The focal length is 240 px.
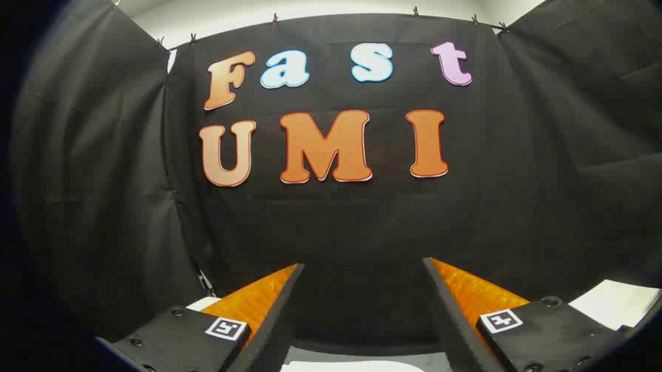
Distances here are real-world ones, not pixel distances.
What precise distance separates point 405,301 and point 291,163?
34.43 inches

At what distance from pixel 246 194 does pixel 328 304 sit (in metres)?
0.698

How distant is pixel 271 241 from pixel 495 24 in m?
2.209

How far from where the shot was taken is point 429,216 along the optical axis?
95.5cm

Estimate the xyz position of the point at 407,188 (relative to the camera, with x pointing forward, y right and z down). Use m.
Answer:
(0.972, 0.315, 0.017)

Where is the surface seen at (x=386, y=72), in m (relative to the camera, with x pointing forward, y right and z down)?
(1.028, 0.255, -0.625)

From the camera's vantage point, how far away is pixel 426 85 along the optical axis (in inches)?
39.47

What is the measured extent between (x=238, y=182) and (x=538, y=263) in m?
1.502

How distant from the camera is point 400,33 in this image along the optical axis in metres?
1.062

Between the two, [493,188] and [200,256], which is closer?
[493,188]

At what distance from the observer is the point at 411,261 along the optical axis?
0.960 metres

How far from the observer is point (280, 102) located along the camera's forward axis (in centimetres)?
106.6

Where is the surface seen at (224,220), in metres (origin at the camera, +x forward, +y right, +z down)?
(1.095, -0.522, 0.195)

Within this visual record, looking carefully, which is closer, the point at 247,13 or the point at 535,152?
the point at 535,152

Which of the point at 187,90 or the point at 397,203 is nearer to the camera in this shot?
the point at 397,203

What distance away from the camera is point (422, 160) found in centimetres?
97.2

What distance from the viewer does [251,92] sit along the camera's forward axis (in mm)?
1096

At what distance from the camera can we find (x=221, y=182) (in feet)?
3.573

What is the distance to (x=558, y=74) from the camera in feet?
2.275

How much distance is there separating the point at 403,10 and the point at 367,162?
4.212ft

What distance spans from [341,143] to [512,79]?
1.049m
